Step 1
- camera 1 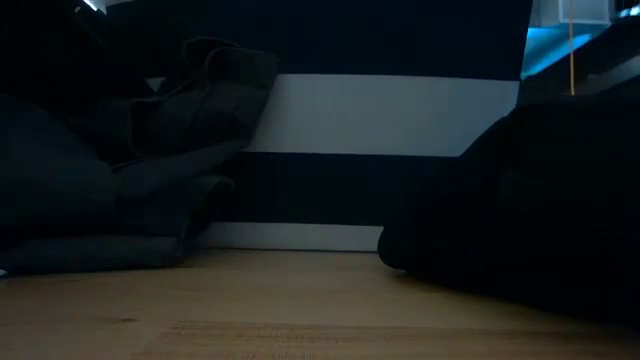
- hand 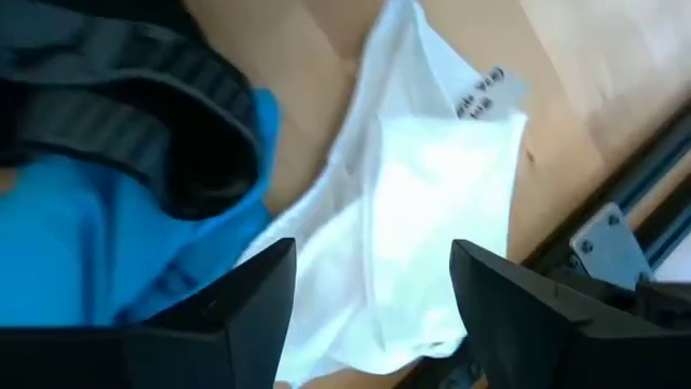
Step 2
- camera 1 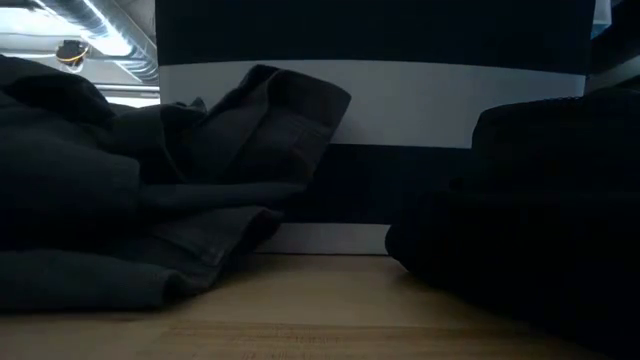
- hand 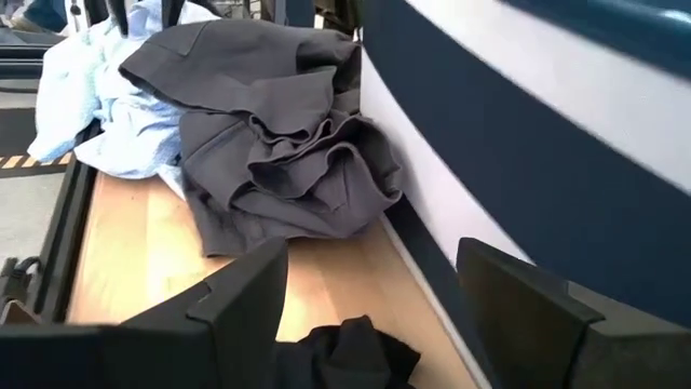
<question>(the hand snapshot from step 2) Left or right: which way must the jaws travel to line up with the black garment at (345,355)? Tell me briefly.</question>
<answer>I'd say left.</answer>
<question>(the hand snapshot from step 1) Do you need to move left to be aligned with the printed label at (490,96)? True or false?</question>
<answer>false</answer>
